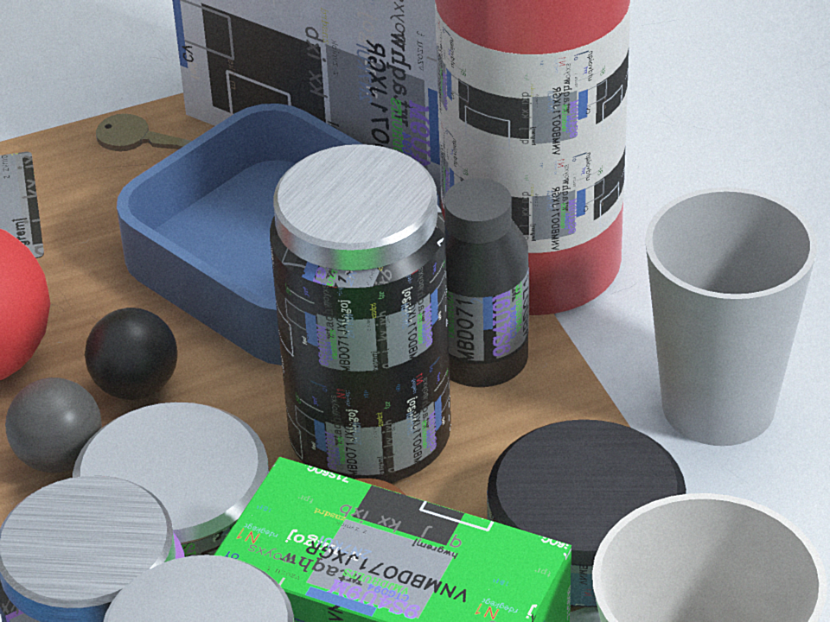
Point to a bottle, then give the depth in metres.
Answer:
(485,284), 1.076 metres

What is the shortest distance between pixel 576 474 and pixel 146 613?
10.11 inches

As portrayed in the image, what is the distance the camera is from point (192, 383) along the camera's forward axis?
1127mm

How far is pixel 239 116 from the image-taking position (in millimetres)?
1219

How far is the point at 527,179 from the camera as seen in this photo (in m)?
1.10

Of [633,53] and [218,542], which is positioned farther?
[633,53]

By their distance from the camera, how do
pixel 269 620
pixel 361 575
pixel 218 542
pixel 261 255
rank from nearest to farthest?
pixel 269 620, pixel 361 575, pixel 218 542, pixel 261 255

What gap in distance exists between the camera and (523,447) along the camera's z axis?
1.04 metres

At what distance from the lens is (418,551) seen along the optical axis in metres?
0.95

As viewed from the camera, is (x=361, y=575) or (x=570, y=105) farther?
(x=570, y=105)

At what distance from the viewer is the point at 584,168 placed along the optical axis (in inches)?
43.35

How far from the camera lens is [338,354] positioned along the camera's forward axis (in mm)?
1015

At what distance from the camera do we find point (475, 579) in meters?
0.93

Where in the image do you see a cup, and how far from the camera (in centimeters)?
[719, 333], 103.1 centimeters

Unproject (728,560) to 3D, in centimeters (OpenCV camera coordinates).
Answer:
(12.6, 10.0, 96.7)

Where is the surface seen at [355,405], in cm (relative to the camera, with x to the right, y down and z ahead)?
(-2.5, 4.1, 103.4)

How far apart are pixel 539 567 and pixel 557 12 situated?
24.9 cm

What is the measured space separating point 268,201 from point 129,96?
0.415ft

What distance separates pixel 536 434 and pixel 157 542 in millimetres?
226
